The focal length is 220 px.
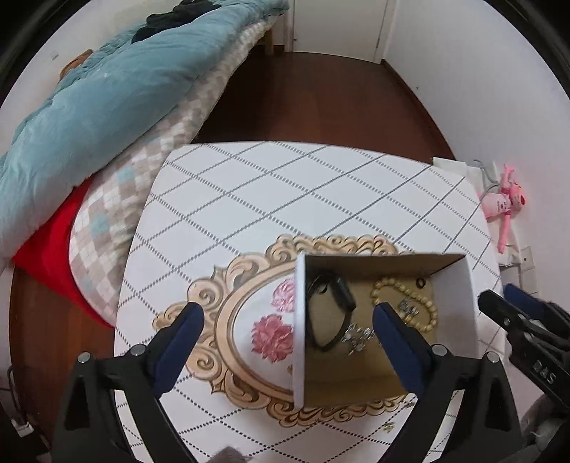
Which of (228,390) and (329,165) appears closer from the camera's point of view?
(228,390)

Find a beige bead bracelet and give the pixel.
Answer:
[429, 308]

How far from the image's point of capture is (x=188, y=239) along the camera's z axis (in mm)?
244

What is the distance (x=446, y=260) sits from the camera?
0.595ft

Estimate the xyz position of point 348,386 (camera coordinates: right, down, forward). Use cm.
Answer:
(5.7, 13.3, 16.3)

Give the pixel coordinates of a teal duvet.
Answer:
[92,107]

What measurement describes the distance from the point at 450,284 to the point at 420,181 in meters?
0.178

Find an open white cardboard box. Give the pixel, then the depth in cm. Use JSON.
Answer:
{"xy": [459, 310], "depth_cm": 16.8}

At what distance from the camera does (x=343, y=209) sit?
26.4 cm

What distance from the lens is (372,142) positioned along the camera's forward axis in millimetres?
948

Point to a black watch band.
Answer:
(329,306)

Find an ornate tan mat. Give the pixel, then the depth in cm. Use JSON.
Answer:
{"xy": [227, 317], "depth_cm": 21.1}

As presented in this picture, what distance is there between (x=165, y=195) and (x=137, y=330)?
18.3cm

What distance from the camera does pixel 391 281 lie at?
0.723 feet

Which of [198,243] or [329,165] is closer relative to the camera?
[198,243]

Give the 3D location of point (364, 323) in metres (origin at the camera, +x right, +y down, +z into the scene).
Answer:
(0.083, 0.086, 0.209)

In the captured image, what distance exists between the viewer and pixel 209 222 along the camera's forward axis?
0.253m

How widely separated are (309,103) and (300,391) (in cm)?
129.0

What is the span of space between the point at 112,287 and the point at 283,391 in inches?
10.03

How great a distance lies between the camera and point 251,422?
0.545 ft

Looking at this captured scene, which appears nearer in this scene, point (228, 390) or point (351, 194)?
point (228, 390)

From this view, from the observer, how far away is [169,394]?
0.561 ft

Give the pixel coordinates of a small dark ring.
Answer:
(420,283)
